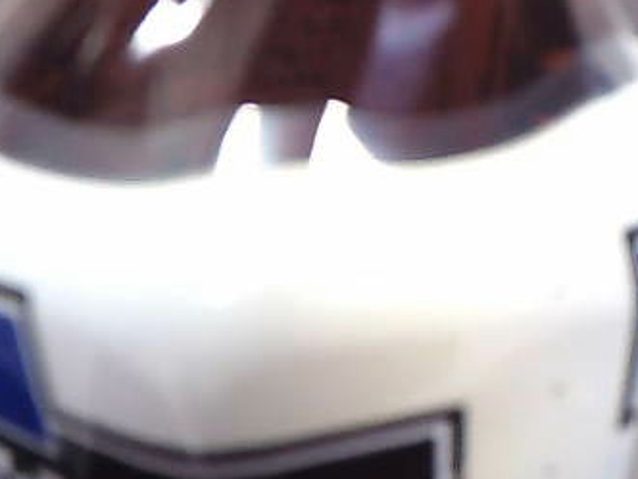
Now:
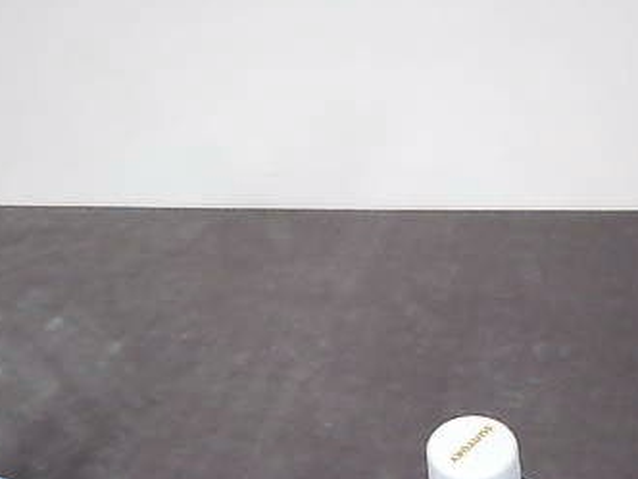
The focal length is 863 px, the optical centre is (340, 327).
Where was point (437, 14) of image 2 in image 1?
out of view
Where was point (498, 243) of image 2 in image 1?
hidden
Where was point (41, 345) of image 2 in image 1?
out of view
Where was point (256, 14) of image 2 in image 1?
out of view
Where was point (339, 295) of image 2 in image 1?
hidden
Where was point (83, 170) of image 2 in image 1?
out of view
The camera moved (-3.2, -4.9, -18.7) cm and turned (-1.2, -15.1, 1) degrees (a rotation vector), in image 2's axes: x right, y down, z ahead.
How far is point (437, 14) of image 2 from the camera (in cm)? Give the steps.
Same point in image 1: out of view, so can't triangulate
Depth by eye ~ 69.8 cm
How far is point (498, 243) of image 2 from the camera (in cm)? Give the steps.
Same point in image 1: hidden, so can't triangulate
Depth by eye ~ 74.1 cm
